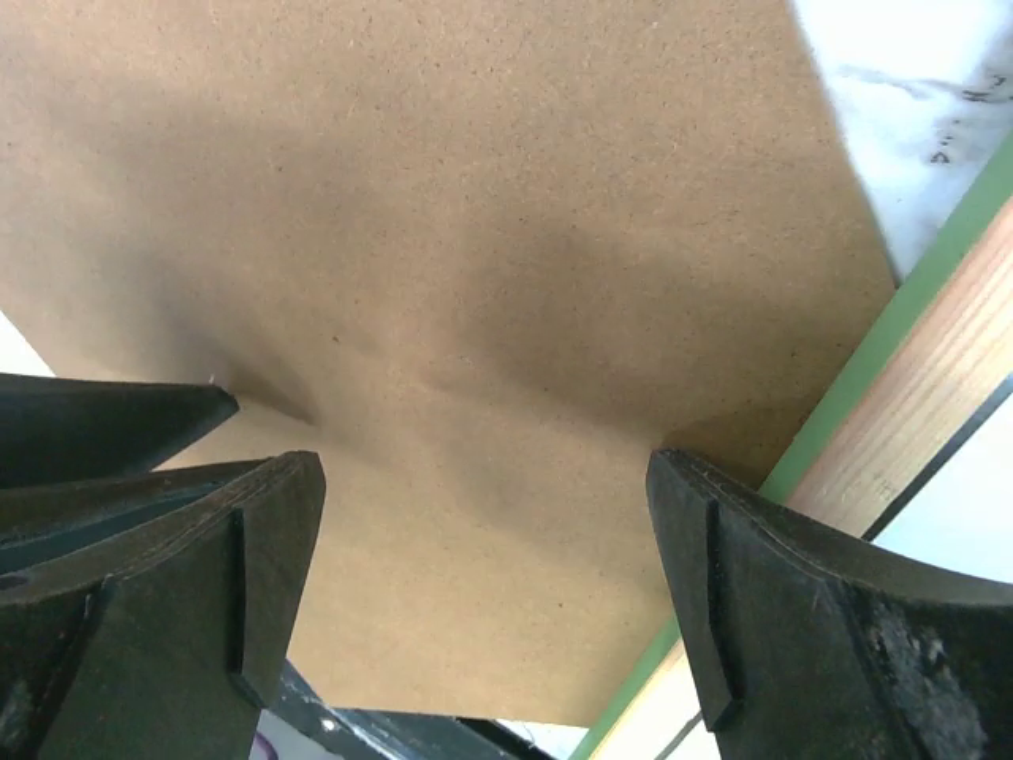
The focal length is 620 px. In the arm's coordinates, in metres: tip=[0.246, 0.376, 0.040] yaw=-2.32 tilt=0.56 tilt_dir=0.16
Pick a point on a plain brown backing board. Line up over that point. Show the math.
Plain brown backing board: at (486, 252)
Spot straight below the gripper: (528, 413)
Error right in the image ≈ -0.011 m
Error up in the image ≈ 0.044 m
Image right, in the arm's axes = (cos(yaw), sin(yaw)) = (cos(-2.32), sin(-2.32)) = (-0.681, -0.732)
Image up, in the arm's axes = (-sin(yaw), cos(yaw)) = (0.732, -0.681)
Move = error right × image right + error up × image up = -0.011 × (-0.681, -0.732) + 0.044 × (0.732, -0.681) = (0.040, -0.022) m
New position = tip + move = (0.246, 0.376) + (0.040, -0.022) = (0.286, 0.354) m
Length of the move = √(0.040² + (-0.022)²) = 0.046 m
Lined up before the move (within 0.02 m)? 0.046 ≥ 0.02, so no
